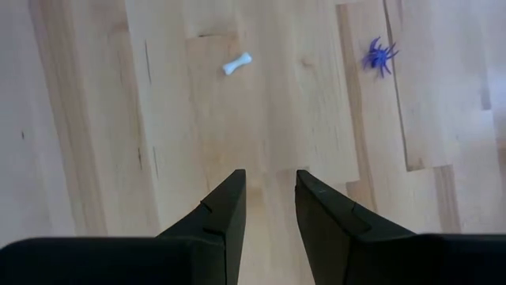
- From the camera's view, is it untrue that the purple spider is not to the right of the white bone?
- yes
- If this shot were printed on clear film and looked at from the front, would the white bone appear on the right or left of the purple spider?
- left
